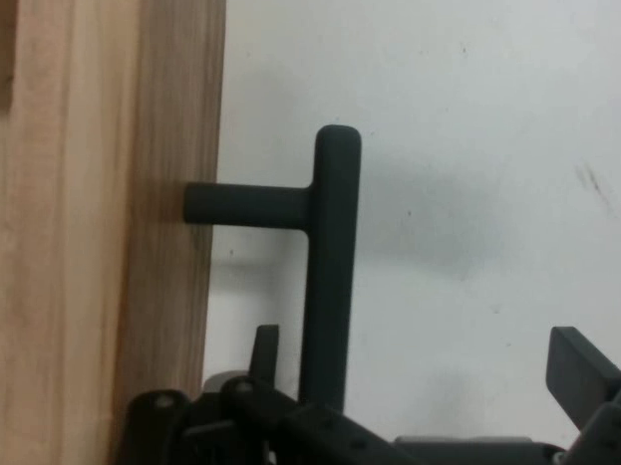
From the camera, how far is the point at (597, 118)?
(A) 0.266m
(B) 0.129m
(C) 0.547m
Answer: (A) 0.266m
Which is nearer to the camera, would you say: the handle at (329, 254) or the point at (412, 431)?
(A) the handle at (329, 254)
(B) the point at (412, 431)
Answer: (A) the handle at (329, 254)
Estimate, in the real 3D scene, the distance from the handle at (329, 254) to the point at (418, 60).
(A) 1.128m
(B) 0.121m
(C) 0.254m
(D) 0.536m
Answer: (B) 0.121m
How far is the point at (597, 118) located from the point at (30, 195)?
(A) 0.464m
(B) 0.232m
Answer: (B) 0.232m
